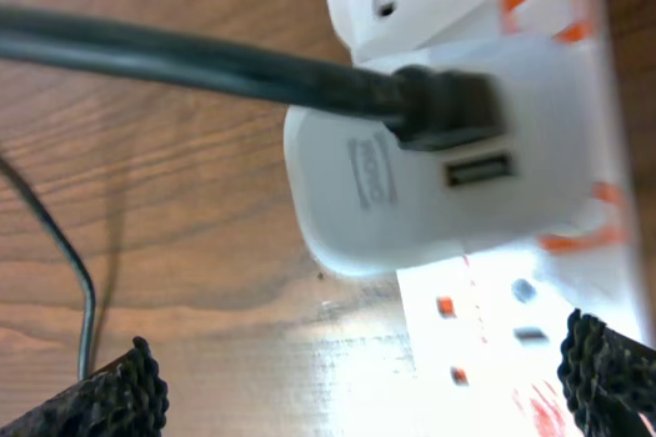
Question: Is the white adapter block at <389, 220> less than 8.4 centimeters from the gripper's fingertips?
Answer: yes

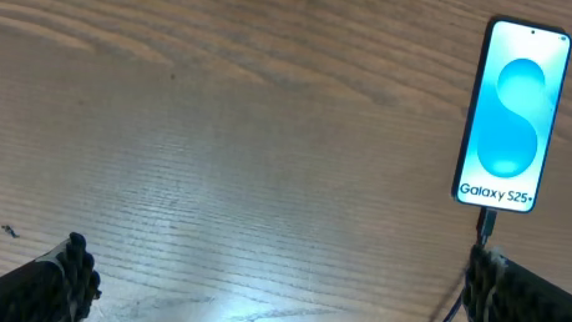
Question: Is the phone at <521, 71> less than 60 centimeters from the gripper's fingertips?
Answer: yes

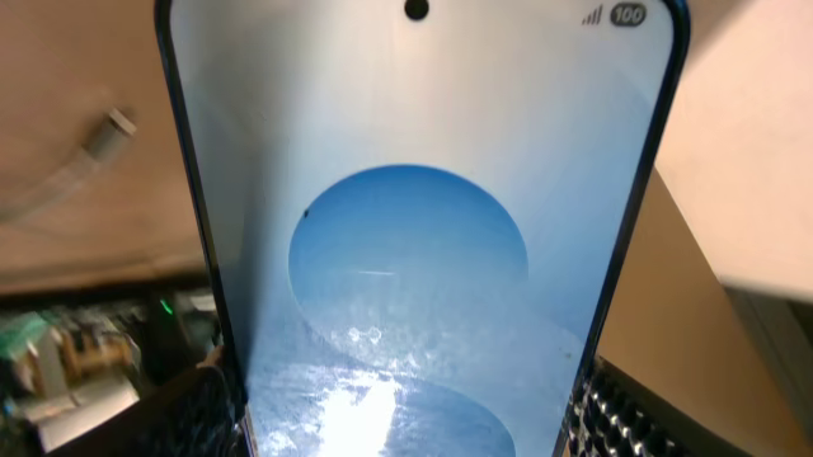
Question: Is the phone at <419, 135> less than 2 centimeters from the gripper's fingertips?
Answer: no

